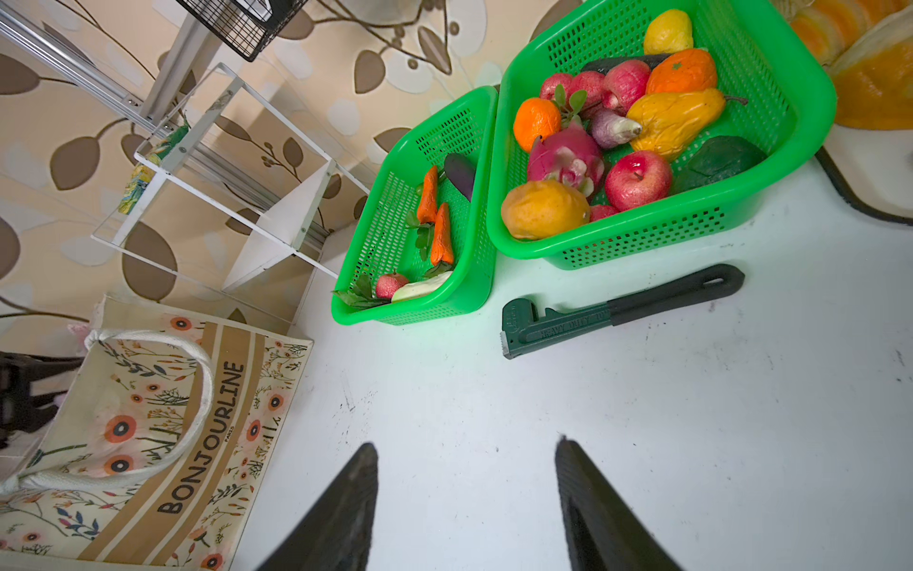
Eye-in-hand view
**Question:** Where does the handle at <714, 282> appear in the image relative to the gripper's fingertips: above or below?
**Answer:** above

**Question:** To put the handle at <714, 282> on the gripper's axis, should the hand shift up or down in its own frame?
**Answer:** down

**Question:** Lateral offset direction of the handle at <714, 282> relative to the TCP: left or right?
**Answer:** right

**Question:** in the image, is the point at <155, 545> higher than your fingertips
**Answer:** no

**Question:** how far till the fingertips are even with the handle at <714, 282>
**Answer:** approx. 177 millimetres

